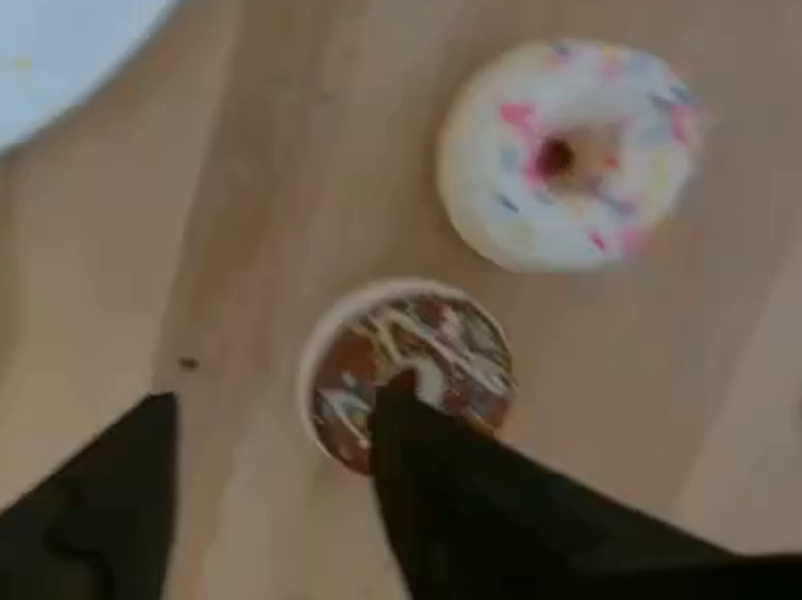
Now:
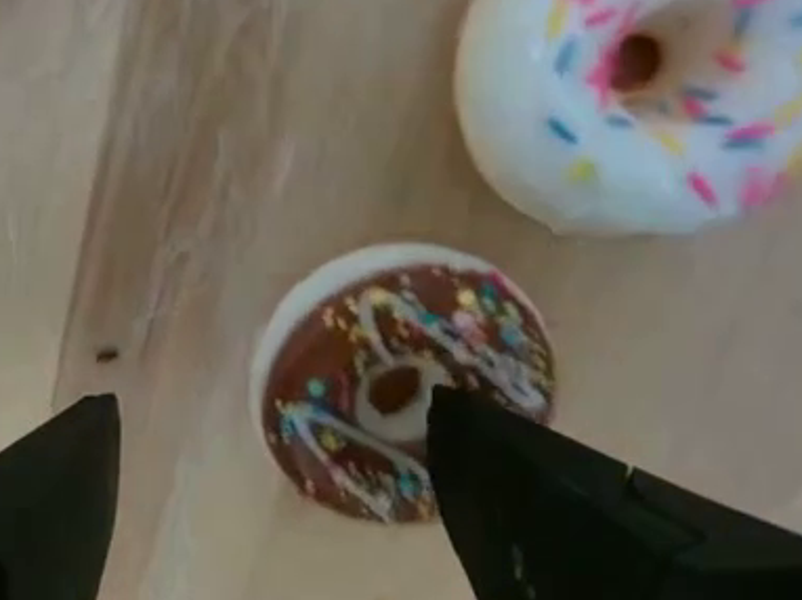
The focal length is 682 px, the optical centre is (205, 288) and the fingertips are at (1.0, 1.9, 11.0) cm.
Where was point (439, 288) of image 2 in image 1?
[432, 308]
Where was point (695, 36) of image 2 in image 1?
[590, 145]
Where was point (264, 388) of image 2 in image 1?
[310, 382]
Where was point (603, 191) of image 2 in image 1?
[536, 243]
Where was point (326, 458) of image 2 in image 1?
[357, 432]
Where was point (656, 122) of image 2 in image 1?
[567, 199]
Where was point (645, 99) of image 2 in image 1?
[561, 183]
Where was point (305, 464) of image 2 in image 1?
[340, 438]
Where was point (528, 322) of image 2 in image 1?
[493, 332]
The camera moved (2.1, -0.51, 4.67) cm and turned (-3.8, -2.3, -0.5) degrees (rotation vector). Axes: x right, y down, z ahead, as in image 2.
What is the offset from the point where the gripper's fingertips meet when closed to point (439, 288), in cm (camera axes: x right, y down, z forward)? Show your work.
In image 1: (432, 308)
Lens distortion: small
With the camera's turn undone = (432, 308) rotated by (3.8, 2.3, 0.5) degrees = (463, 265)
Parallax in x = 463 - 439 = 24 px
Pixels from centre = 463 - 205 = 258 px
Depth = (focal length × move right - pixels from centre × move ahead) / parallax = (682 × 2.1 - 258 × 4.67) / 24 = (1432.2 - 1204.86) / 24 = 227.34 / 24 = 9.5 cm
Right of the camera = (x - centre x) × depth / focal length = (439 - 205) × 9.5 / 682 = 3.3 cm
Down from the camera = (y - centre y) × depth / focal length = (288 - 288) × 9.5 / 682 = 0.0 cm
Offset = (right, down, depth) - fingertips = (3.3, 0.0, 9.5) - (1.0, 1.9, 11.0) = (2.3, -1.9, -1.5) cm
Between the fingers? no
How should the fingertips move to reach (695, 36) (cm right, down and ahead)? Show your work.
In image 1: (590, 145)
Lens distortion: small
With the camera's turn undone = (590, 145) rotated by (3.8, 2.3, 0.5) degrees = (635, 97)
Parallax in y = 97 - 36 = 61 px
Pixels from centre = 97 - 288 = -191 px
Depth = (focal length × move down - pixels from centre × move ahead) / parallax = (682 × (-0.51) - (-191) × 4.67) / 61 = (-347.82 - (-891.97)) / 61 = 544.15 / 61 = 8.9 cm
Right of the camera = (x - centre x) × depth / focal length = (695 - 205) × 8.9 / 682 = 6.4 cm
Down from the camera = (y - centre y) × depth / focal length = (36 - 288) × 8.9 / 682 = -3.3 cm
Offset = (right, down, depth) - fingertips = (6.4, -3.3, 8.9) - (1.0, 1.9, 11.0) = (5.4, -5.2, -2.1) cm
Between the fingers? no
